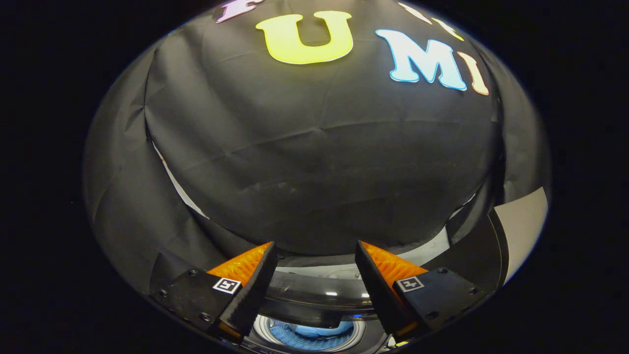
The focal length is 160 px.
whats closer to the camera the point at (219, 119) or the washing machine at pixel (314, 294)
[A] the washing machine at pixel (314, 294)
[B] the point at (219, 119)
[A] the washing machine at pixel (314, 294)

Camera distance of the point at (381, 199)?
[A] 71 centimetres
[B] 38 centimetres
[A] 71 centimetres

Would the point at (281, 168) be more than 100 centimetres from the camera in this shot?
[A] Yes
[B] No
[B] No

